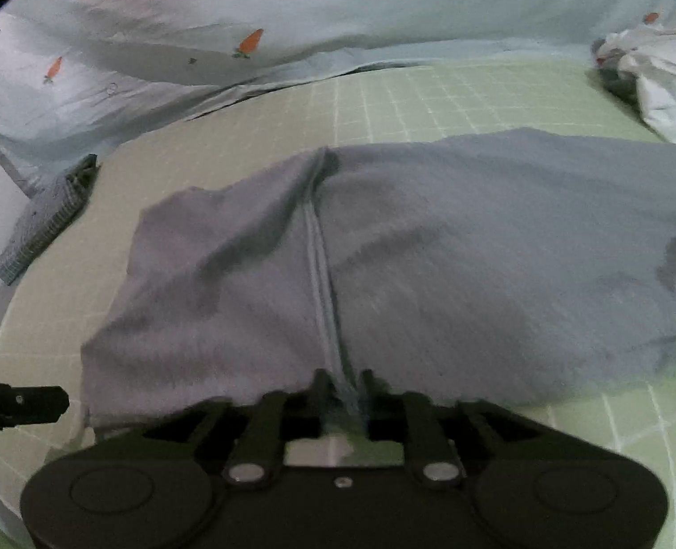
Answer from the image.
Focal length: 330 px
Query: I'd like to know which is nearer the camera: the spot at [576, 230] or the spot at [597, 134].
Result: spot at [576, 230]
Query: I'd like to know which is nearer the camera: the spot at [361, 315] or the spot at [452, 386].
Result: spot at [452, 386]
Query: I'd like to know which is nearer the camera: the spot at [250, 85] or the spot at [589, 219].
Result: spot at [589, 219]
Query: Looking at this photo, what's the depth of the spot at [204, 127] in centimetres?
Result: 59
